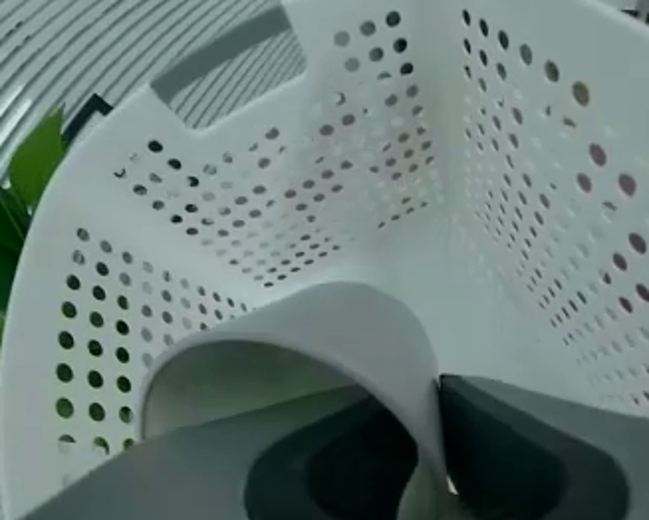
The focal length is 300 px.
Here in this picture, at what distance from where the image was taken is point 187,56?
153 millimetres

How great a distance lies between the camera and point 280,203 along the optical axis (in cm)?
23.6

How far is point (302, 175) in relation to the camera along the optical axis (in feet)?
0.721

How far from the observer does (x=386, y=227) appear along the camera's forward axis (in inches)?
10.65

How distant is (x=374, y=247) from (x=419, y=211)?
2.22 inches

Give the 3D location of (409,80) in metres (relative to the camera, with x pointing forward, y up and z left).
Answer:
(0.169, 0.117, -0.049)

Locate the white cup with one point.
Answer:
(324,334)

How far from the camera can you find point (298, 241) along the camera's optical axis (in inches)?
10.51

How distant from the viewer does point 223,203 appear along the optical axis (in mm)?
229

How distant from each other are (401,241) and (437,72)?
0.520 ft

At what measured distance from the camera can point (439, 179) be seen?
234mm

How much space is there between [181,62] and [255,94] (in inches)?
23.44

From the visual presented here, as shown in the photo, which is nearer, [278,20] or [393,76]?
[278,20]

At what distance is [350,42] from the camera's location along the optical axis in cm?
15.1

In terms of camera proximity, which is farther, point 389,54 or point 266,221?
point 266,221

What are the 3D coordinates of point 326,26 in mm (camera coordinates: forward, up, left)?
(144, 128, 8)

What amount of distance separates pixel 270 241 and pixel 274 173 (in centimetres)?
6.5

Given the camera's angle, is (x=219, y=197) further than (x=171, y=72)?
Yes
